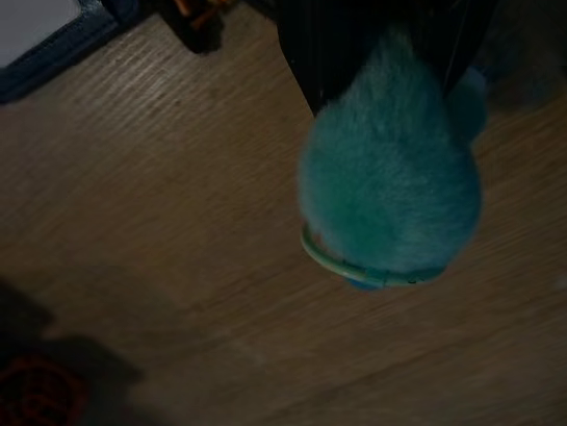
I'd like to know the width of the pom-pom @ column 390, row 193. Use mm.
40 mm
What's the range from the camera to the pom-pom @ column 390, row 193 (mm)?
78 mm
